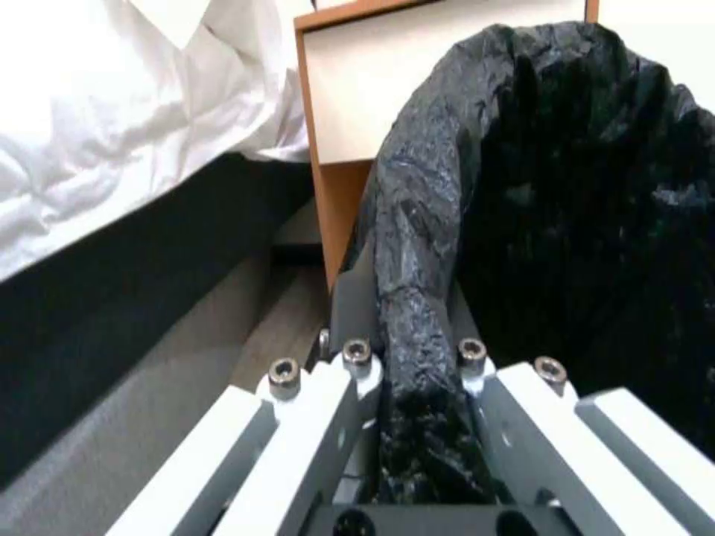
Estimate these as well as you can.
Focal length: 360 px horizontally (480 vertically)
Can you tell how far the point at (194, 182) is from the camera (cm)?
44.6 cm.

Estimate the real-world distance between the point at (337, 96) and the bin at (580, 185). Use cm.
42.1 cm.

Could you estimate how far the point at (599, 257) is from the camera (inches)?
7.7 in.

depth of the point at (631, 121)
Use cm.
16.3 cm.

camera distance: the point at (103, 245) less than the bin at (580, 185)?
No.

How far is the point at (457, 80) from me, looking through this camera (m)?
0.135 m.

